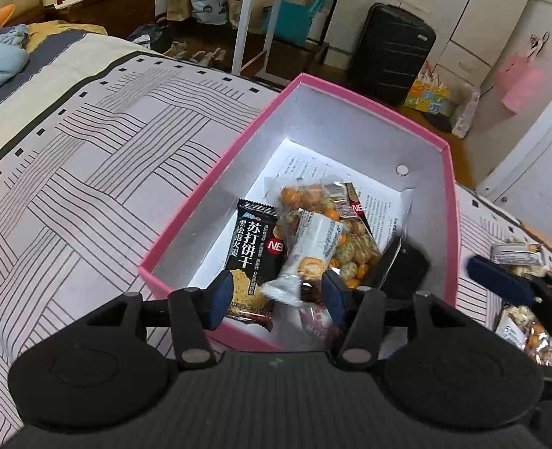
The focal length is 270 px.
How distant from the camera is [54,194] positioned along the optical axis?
0.256 metres

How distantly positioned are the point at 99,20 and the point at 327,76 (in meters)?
1.209

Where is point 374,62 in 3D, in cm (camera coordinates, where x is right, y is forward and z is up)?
(51.8, 118.1, 83.4)

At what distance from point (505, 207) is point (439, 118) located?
2.290ft

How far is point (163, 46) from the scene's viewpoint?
2.641ft

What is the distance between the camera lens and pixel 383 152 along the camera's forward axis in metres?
0.335

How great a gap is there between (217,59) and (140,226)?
1.262m

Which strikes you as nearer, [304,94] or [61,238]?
[61,238]

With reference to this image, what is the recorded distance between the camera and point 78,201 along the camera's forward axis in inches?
10.13

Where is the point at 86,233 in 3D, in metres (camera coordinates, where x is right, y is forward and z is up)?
(-0.201, 0.241, -0.012)

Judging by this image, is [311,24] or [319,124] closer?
[319,124]

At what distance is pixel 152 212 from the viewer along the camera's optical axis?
27.2 cm

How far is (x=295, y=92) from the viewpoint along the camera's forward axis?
299 mm

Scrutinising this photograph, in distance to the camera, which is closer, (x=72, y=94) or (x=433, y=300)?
(x=433, y=300)

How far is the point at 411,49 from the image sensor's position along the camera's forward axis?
104.2cm

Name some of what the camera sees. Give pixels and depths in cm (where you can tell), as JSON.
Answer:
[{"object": "white snack bar", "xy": [308, 258]}, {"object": "black cracker packet", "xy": [251, 258], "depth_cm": 26.1}, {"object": "pink box", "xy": [451, 221], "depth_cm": 21.8}]

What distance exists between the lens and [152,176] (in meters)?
0.294

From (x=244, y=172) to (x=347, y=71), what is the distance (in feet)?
4.556
